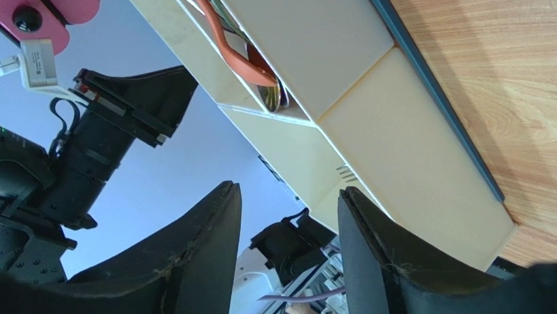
the depth at point column 492, row 81?
22.0 centimeters.
Depth reading at point column 81, row 144?
42.9 centimeters.
From where this photo was taken, how far away is point column 345, row 169?
49.8 centimeters.
What is the true 3D distance from point column 149, row 0 to point column 391, row 167?
27.2 centimeters.
Tell me: point column 391, row 167 or point column 149, row 0, which is nearer the camera?
Point column 391, row 167.
Point column 421, row 278 is how far from the camera?
6.7 centimeters.
